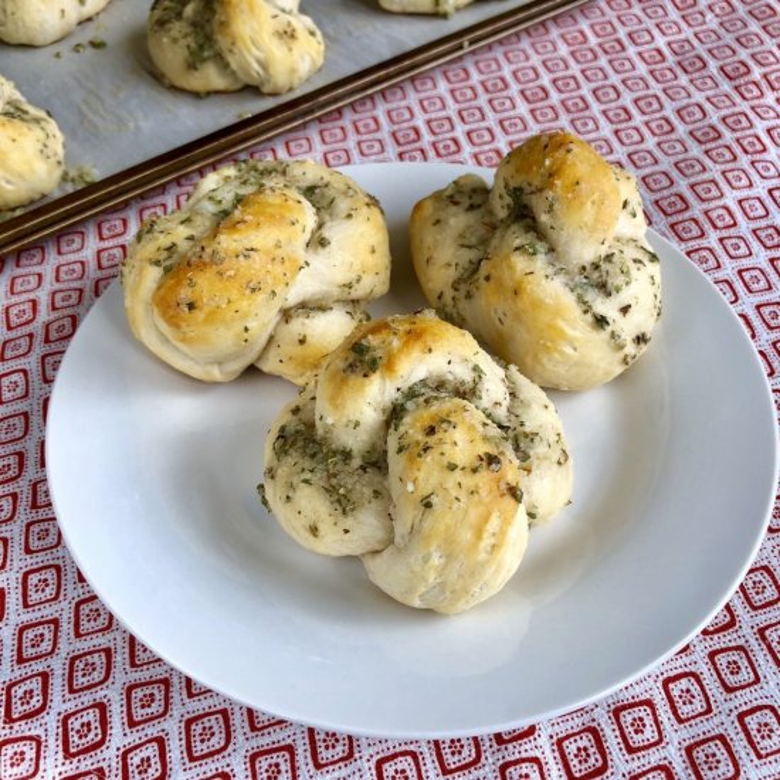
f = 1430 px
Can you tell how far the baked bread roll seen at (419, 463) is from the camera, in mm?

351 millimetres.

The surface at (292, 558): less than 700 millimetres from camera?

Yes.

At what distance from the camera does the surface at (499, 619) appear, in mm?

369 millimetres.

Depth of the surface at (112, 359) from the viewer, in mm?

429 millimetres.

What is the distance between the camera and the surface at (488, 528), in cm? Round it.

35 centimetres.

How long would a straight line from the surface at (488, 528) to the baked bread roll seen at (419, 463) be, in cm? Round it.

2 centimetres.

